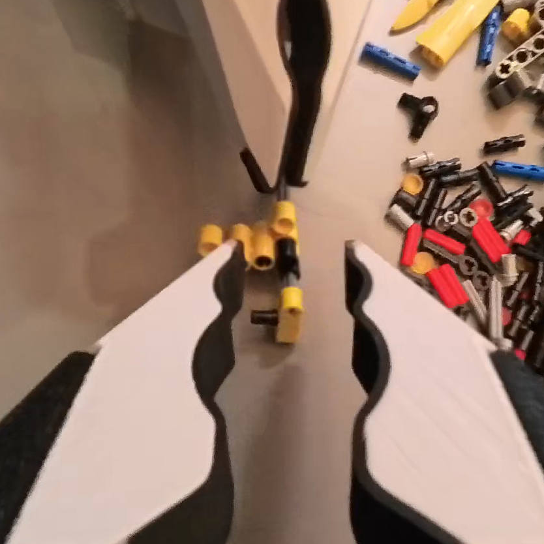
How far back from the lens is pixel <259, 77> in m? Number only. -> 0.133
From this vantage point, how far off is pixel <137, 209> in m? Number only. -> 0.191
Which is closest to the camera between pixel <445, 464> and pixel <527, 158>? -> pixel <445, 464>
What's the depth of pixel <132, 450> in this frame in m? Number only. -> 0.076
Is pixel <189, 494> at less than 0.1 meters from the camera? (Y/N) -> Y.
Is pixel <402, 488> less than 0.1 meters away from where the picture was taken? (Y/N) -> Y.
